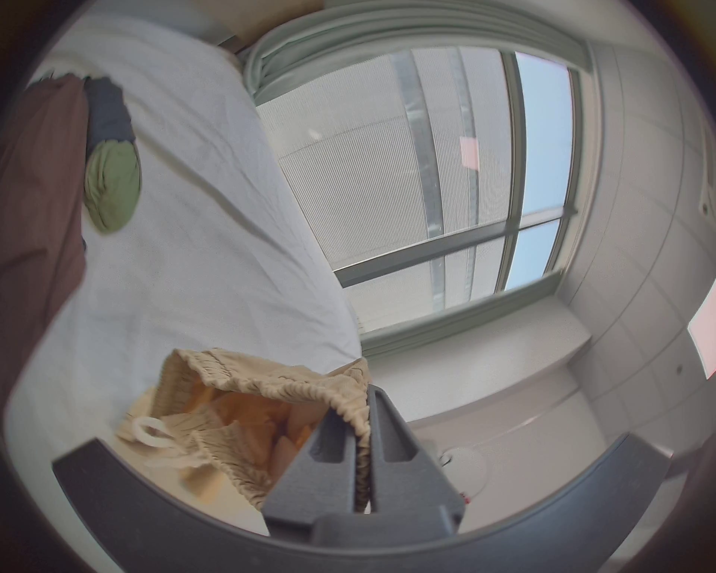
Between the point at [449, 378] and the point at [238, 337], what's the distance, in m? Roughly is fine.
2.05
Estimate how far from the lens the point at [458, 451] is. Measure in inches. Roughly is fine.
66
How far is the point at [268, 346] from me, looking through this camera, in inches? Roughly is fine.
17
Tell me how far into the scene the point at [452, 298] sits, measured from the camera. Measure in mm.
1856
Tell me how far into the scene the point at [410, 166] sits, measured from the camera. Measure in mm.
1106
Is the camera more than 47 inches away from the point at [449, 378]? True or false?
true
